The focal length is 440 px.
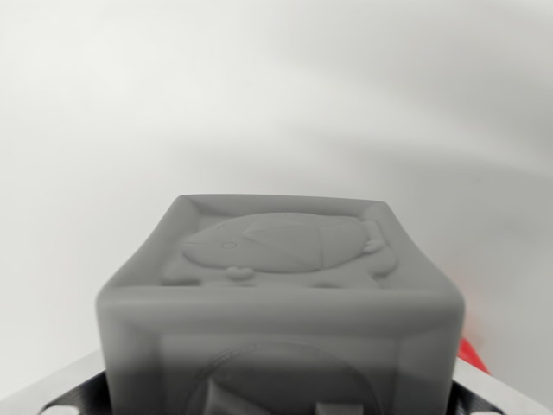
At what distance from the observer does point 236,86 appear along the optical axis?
0.23m

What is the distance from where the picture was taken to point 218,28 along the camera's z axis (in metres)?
0.22

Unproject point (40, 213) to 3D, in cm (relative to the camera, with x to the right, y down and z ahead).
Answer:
(-13.5, 0.2, 24.5)

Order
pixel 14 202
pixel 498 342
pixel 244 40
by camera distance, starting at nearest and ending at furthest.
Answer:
pixel 244 40 < pixel 14 202 < pixel 498 342

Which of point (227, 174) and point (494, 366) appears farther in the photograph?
point (494, 366)

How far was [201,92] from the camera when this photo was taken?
227mm

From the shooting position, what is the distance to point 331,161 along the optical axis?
0.24 metres

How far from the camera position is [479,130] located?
0.759 ft

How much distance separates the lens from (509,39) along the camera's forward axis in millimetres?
219

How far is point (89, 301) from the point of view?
260 millimetres

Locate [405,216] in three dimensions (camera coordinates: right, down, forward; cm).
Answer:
(6.8, 0.4, 24.4)

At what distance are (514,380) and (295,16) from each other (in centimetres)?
25.0

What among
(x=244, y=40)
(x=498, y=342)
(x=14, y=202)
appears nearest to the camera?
(x=244, y=40)

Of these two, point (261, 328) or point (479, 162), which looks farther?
point (479, 162)

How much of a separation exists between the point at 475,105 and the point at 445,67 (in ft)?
0.09

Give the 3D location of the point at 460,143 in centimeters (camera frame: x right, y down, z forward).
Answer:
(9.4, -3.5, 23.3)

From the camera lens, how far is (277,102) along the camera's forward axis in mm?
228

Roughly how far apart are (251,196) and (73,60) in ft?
0.37

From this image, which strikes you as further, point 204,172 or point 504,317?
point 504,317

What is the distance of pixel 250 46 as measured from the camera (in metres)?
0.22

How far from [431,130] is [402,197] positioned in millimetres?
38

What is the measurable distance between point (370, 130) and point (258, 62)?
68 millimetres

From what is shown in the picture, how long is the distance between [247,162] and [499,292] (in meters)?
0.17
